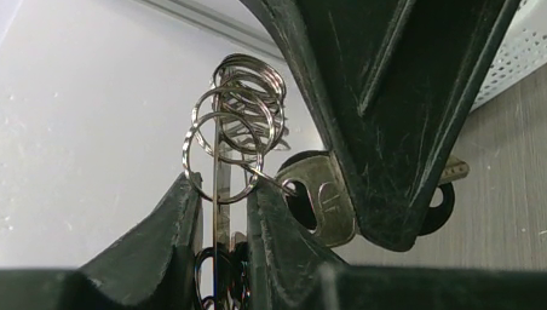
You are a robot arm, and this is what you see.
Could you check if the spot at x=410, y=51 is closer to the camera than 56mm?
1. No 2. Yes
1. No
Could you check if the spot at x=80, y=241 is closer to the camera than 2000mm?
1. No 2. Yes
2. Yes
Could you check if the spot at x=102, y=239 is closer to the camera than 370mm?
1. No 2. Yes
1. No
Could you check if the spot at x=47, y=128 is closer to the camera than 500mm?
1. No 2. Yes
1. No
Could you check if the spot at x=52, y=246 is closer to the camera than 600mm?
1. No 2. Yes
1. No
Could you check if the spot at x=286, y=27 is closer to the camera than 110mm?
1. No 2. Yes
1. No
